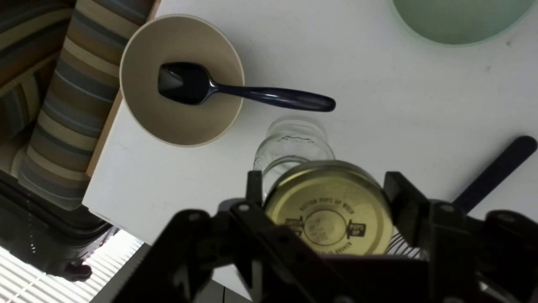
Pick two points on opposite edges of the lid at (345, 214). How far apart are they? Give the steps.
Actual span ≈ 6.1 cm
Edges: (285, 172), (388, 245)
Apparent span = sqrt((388 - 285)^2 + (245 - 172)^2) = 126 px
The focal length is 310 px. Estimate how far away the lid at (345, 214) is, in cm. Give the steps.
Distance = focal length * actual span / apparent span = 310 * 6.1 / 126 = 15.0 cm
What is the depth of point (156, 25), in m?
0.34
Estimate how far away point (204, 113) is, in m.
0.40
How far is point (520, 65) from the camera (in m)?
0.37
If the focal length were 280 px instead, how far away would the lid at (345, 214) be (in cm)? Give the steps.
Distance = focal length * actual span / apparent span = 280 * 6.1 / 126 = 13.6 cm
